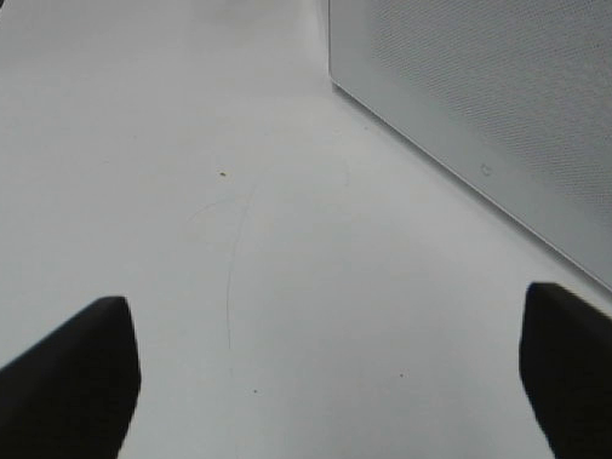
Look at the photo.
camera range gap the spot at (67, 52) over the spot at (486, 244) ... 17 centimetres
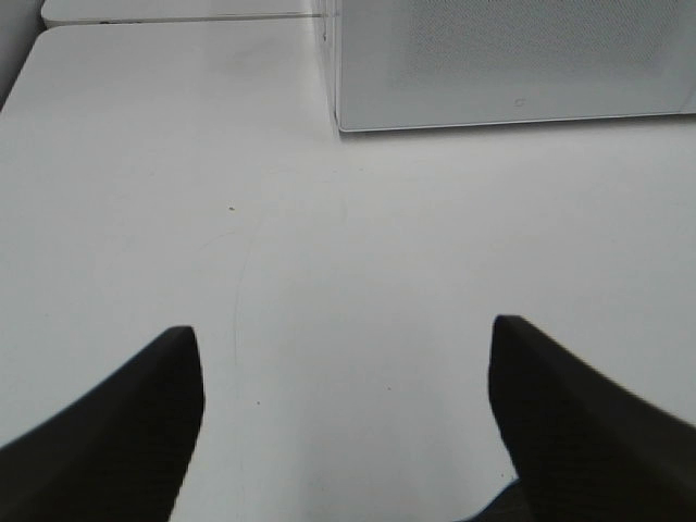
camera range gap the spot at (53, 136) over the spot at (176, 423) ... 45 centimetres
